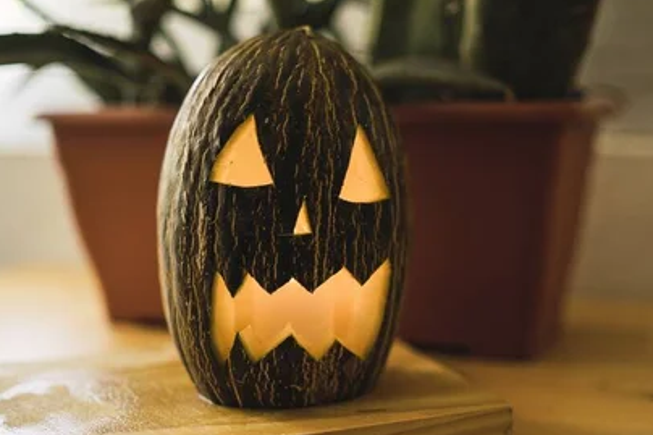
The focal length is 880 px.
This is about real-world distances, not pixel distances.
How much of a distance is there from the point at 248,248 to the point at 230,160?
1.8 inches

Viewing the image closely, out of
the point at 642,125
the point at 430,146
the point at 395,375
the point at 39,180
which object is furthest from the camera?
the point at 39,180

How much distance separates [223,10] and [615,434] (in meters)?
0.43

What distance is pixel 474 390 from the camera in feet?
1.57

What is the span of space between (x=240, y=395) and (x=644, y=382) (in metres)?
0.28

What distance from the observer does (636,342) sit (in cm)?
69

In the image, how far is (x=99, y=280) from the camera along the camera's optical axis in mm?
761

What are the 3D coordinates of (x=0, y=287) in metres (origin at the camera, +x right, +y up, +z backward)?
(-0.34, -0.07, -0.93)

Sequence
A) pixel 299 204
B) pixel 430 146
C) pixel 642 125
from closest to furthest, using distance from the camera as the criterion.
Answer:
1. pixel 299 204
2. pixel 430 146
3. pixel 642 125

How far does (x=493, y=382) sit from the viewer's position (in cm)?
58

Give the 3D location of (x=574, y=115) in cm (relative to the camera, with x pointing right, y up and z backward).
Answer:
(17, 7, -58)

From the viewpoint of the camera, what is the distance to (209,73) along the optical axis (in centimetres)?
48

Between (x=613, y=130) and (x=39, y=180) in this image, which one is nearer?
(x=613, y=130)

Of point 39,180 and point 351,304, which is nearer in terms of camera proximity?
point 351,304

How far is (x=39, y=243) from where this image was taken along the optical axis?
1072mm

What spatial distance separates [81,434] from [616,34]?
0.66 m

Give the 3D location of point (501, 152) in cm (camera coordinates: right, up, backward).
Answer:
(12, 5, -61)

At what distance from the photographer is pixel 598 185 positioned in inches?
33.7

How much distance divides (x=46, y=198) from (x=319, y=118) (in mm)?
690

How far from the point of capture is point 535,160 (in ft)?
1.96

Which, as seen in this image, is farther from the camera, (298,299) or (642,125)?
(642,125)

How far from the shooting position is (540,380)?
59cm

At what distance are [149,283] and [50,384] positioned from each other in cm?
23
